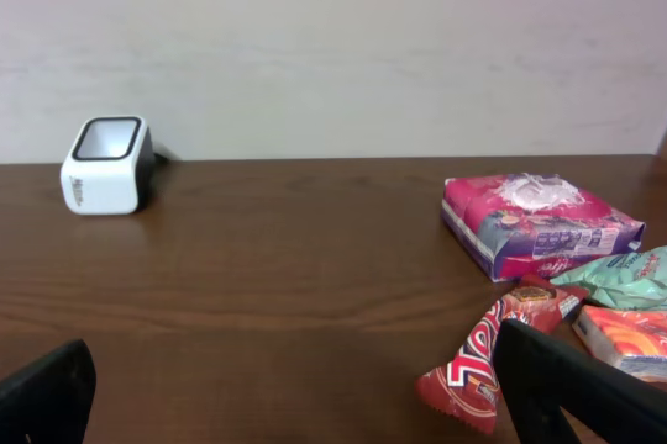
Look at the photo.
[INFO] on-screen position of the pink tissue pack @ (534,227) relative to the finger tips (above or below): above
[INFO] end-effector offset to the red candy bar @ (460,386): 0.109 m right, then 0.123 m down, then 0.109 m forward
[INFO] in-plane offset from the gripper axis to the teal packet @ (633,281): 0.265 m right, then 0.096 m down
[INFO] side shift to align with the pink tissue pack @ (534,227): 0.215 m right
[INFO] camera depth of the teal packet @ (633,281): 0.301 m
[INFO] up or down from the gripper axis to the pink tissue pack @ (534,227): down
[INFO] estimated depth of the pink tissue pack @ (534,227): 0.342 m
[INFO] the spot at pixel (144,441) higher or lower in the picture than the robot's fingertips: lower
